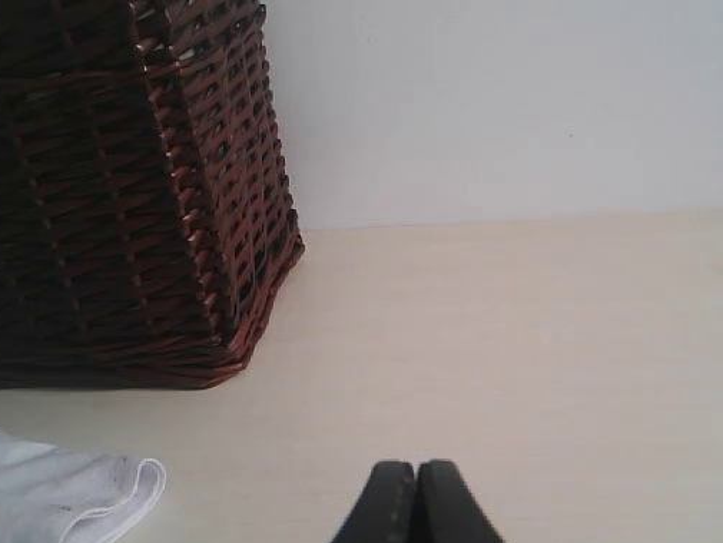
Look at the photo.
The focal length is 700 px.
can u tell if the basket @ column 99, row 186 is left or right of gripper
Left

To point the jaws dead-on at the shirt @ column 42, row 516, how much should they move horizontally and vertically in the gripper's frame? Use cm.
18.5 cm left, 15.1 cm down

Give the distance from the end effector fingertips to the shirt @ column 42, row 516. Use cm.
31.5 cm

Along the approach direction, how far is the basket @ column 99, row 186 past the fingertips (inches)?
12.5 in

